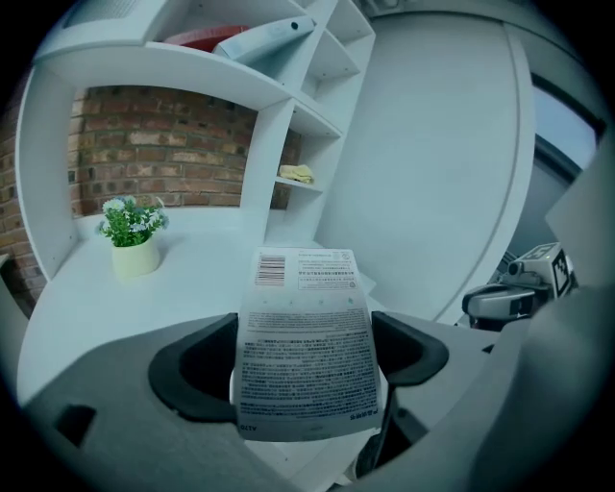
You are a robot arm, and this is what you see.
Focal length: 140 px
Prompt: Find the distance between the surface at column 228, row 278 and the camera. Round it.
Response: 34 cm.

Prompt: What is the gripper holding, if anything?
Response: A flat, pale packet covered in printed text

Prompt: The flat white packet at column 306, row 345 — depth? Round it.
Response: 8 cm.

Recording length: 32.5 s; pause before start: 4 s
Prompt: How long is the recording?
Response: The recording is 32.5 s long.

Prompt: distance from camera to the surface at column 345, row 159? Round it.
Response: 84 cm.

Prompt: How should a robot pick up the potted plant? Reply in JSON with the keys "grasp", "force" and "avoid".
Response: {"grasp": "around the sides of the pot", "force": "gentle but firm", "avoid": "squeezing the flowers and leaves or tipping the pot"}

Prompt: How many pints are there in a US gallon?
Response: 8 pints

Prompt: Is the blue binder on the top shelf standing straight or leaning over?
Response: Leaning over

